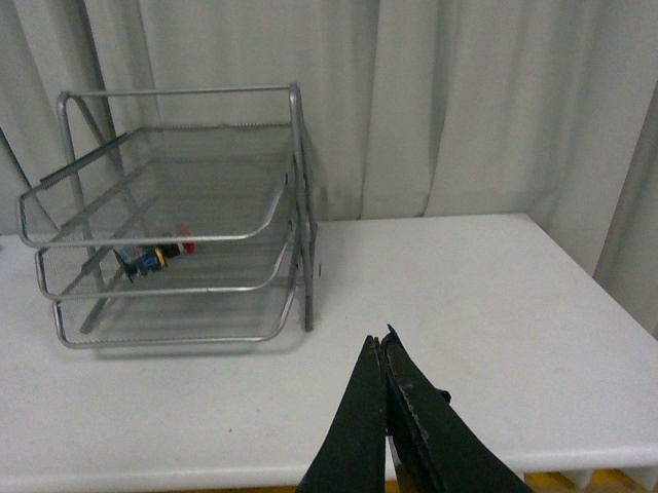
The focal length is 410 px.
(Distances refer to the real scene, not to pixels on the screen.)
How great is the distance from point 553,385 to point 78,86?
72.3cm

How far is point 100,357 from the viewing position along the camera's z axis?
471mm

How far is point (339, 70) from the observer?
596 mm

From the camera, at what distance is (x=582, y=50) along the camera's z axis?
0.59 m

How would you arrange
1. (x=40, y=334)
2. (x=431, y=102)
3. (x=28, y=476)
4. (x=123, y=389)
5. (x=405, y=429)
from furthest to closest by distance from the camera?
(x=431, y=102) > (x=40, y=334) > (x=123, y=389) > (x=28, y=476) > (x=405, y=429)

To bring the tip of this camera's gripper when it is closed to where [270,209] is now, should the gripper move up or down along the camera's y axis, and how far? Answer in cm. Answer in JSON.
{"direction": "up", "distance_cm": 6.2}

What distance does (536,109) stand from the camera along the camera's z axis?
0.63m

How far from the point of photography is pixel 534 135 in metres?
0.66

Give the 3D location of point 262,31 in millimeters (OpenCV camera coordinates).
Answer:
(-93, -306, 564)

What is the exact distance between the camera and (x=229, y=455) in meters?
0.36

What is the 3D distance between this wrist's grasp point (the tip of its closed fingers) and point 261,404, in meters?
0.34

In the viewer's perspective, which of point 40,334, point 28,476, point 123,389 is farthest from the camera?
point 40,334

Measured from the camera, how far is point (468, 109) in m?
0.63

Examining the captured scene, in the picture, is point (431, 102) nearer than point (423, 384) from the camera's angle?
No

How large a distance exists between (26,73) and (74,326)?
380 millimetres

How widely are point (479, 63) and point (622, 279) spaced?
452 mm

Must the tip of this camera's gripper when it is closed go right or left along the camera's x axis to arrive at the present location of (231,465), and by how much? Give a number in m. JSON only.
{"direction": "left", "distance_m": 0.092}

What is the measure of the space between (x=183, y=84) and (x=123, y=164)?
0.15 m

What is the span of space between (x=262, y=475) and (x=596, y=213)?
0.64 metres

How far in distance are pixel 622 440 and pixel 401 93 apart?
501 mm

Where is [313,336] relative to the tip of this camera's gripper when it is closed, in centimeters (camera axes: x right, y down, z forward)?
(-2.7, 7.9, 38.7)

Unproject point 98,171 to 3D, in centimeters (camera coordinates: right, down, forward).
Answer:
(-30.1, -10.5, 52.9)

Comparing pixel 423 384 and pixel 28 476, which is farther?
pixel 28 476

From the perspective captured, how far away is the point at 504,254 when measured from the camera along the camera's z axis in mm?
631

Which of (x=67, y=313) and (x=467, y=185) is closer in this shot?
(x=67, y=313)

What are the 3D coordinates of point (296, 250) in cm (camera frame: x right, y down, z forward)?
(-4.0, -0.2, 50.1)

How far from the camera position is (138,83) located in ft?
1.96
